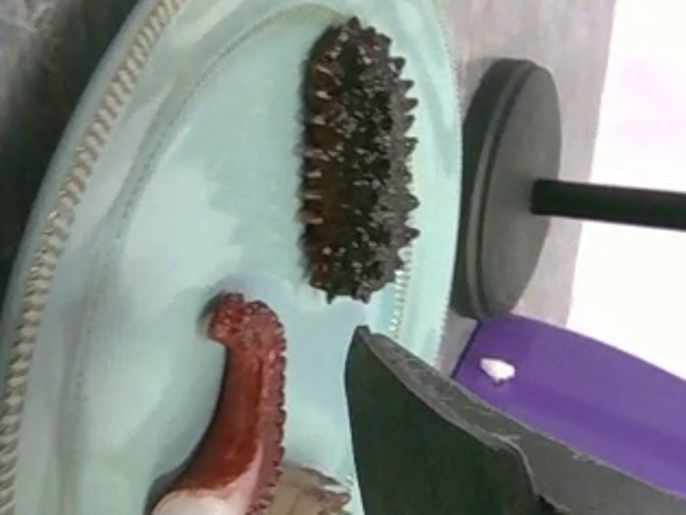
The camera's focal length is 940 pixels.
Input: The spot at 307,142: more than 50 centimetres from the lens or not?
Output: no
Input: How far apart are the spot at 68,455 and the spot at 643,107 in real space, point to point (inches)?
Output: roughly 22.0 inches
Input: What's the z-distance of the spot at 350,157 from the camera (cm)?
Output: roughly 23.9 centimetres
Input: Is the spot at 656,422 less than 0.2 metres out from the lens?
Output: no
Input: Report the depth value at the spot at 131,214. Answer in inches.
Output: roughly 6.9 inches
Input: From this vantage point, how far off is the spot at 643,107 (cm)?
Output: roughly 65.4 centimetres
